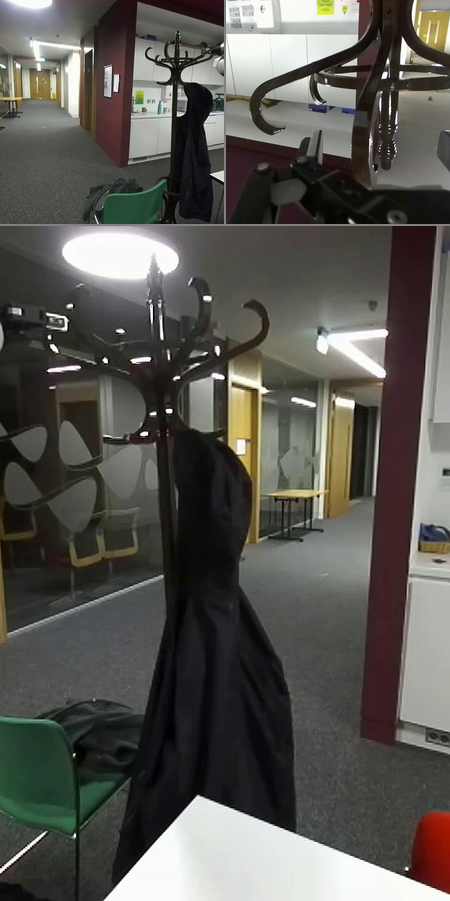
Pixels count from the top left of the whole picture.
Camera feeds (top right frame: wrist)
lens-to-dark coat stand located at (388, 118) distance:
0.44 meters
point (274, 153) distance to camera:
2.44 meters
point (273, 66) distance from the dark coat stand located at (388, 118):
2.20 meters
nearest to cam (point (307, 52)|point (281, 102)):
point (307, 52)
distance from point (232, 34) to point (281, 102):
1.00 meters
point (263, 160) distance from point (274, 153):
0.14 meters
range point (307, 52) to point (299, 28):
0.44 meters
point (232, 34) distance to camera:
2.48 meters
